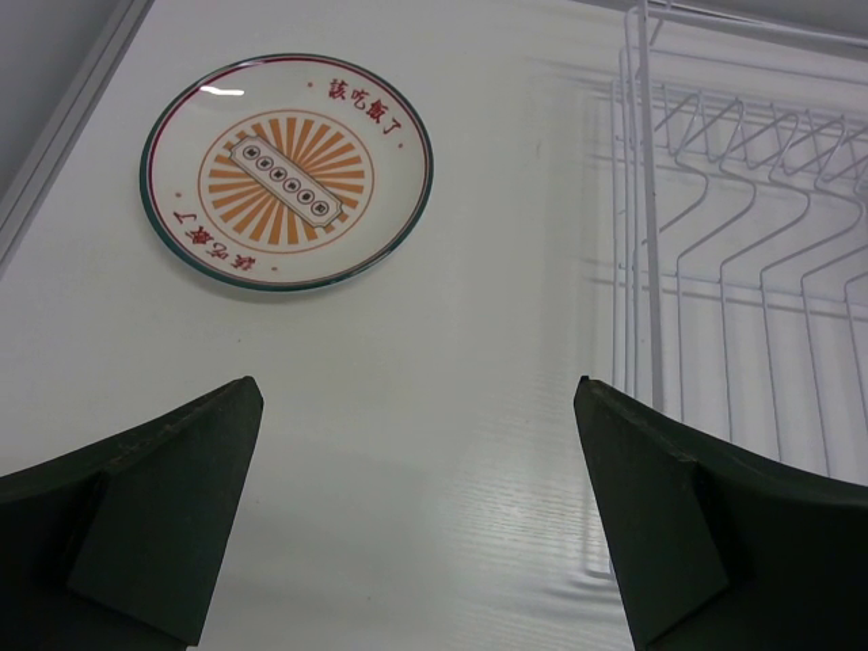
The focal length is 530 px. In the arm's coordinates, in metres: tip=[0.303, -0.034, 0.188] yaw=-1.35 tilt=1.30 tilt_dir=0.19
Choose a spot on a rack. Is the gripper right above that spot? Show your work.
Rack: pixel (733, 259)
Where the gripper would land: (395, 485)
Gap right in the picture ≈ 0.252 m
Gap up in the picture ≈ 0.164 m
Picture right, in the arm's axes = (cos(yaw), sin(yaw)) = (cos(-1.35), sin(-1.35)) = (0.219, -0.976)
Picture up, in the arm's axes = (-sin(yaw), cos(yaw)) = (0.976, 0.219)
Move = gap right · picture right + gap up · picture up = 0.252 · (0.219, -0.976) + 0.164 · (0.976, 0.219) = (0.215, -0.210) m
Target = tip + move = (0.303, -0.034) + (0.215, -0.210) = (0.518, -0.244) m
Length of the move = √(0.215² + (-0.210)²) = 0.301 m
Lined up (within 0.02 m)? 0.301 ≥ 0.02, so no
